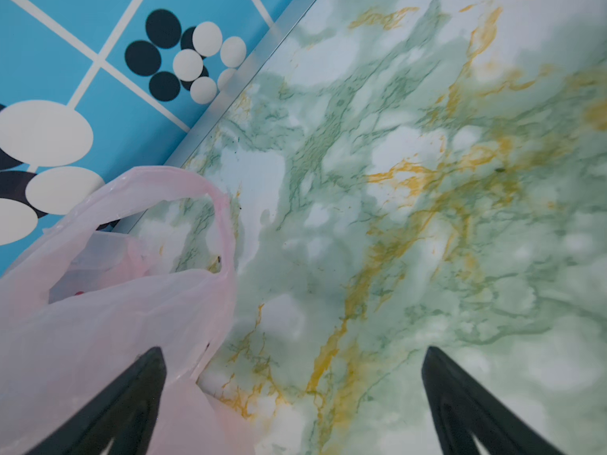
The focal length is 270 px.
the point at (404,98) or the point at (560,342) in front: The point at (560,342)
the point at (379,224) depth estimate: 0.16 m
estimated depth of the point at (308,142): 0.18 m
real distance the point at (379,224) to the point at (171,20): 0.21 m
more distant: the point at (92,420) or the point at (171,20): The point at (171,20)
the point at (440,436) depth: 0.09 m
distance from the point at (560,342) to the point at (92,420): 0.18 m
